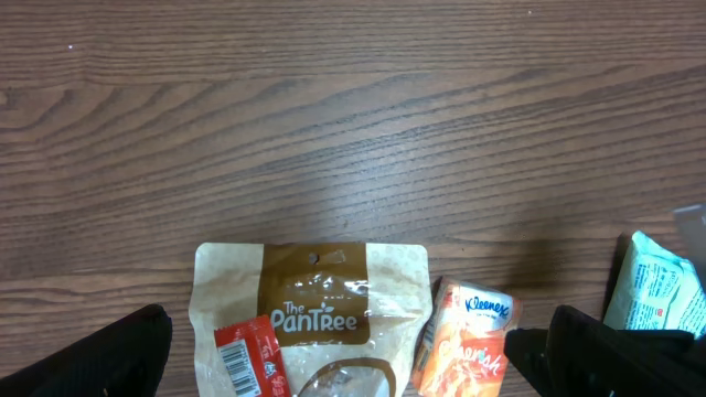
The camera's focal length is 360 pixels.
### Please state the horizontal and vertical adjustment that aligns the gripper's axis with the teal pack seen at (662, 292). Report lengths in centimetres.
21 cm to the right, 9 cm down

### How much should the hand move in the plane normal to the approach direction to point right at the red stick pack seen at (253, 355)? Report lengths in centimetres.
6 cm to the left, 10 cm down

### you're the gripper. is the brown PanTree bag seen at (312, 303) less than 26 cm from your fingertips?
yes

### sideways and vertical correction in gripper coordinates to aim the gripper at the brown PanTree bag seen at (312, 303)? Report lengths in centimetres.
3 cm to the left, 9 cm down

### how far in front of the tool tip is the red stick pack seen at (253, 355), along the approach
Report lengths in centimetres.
7 cm

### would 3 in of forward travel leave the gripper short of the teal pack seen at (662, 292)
yes

